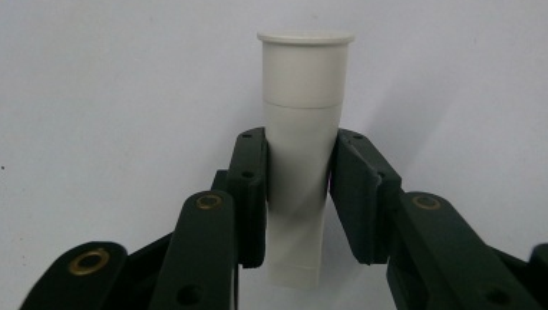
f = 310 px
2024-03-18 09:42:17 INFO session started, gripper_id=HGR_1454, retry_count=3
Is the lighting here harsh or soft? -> Fairly soft, with faint shadows.
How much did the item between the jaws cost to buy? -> Can't tell from a photo.
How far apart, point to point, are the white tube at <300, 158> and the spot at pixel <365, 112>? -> 7.5cm
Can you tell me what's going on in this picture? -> A black two-jaw gripper is holding a white, tube-like object with a rimmed end over a plain pale surface.
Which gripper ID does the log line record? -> The gripper ID in the log is HGR_1454.
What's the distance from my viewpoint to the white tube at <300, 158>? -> 9.7cm
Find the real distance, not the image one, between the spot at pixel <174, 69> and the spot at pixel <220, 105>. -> 4.0cm
